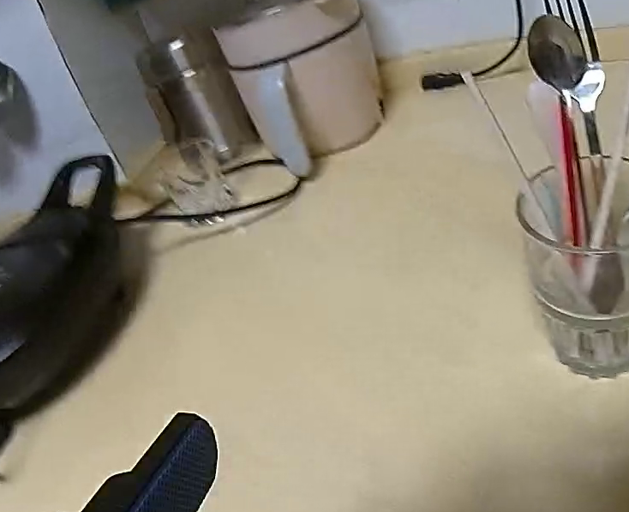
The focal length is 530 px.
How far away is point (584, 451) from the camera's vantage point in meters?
0.23

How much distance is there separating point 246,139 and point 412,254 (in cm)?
34.0

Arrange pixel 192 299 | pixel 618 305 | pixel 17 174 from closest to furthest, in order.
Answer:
pixel 618 305, pixel 192 299, pixel 17 174

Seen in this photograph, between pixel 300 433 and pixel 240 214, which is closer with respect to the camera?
pixel 300 433

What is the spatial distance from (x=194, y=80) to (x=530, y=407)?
0.51 meters

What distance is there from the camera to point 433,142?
20.98 inches

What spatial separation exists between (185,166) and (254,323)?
23.3cm

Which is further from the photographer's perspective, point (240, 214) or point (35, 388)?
point (240, 214)

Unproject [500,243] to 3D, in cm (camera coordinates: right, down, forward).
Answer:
(13.9, -0.9, 38.3)

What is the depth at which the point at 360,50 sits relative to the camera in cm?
54.2

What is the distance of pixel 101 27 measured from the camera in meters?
0.60

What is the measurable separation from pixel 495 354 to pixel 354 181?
268mm

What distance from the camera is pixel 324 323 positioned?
386 mm

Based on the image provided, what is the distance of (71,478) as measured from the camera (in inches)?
14.17

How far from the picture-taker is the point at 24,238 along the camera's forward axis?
0.49 meters

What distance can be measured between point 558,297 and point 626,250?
4.4cm

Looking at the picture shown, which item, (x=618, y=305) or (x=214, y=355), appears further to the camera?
(x=214, y=355)

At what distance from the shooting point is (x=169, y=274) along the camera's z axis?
52.2 cm

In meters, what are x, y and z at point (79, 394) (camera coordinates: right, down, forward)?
(-0.216, 0.119, 0.433)

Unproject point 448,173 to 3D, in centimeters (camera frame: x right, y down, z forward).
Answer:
(12.4, -7.7, 48.0)

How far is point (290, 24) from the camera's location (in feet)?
1.59

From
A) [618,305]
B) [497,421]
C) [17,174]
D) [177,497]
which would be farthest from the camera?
[17,174]

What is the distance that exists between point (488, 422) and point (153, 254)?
0.41m
